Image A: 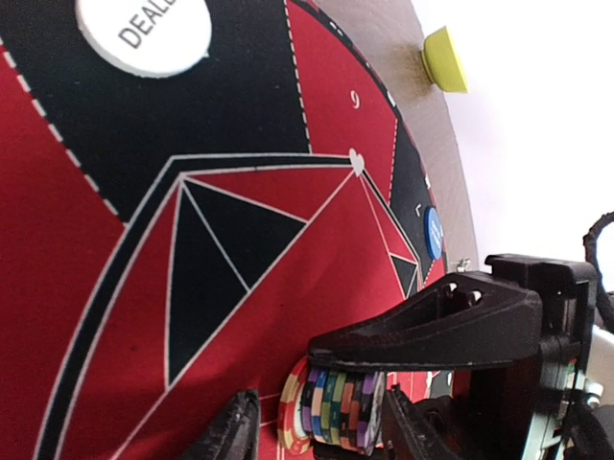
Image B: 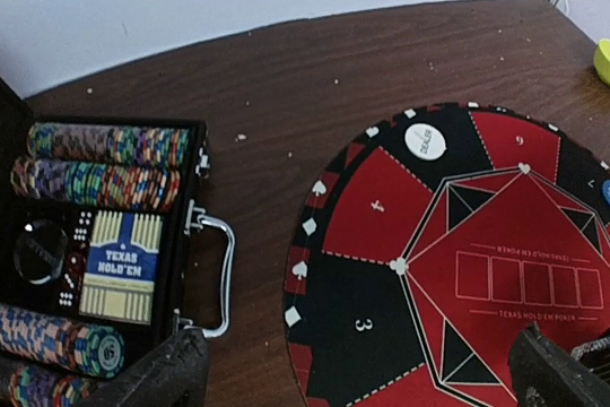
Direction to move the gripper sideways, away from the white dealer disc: left.
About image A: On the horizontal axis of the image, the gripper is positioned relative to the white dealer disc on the right.
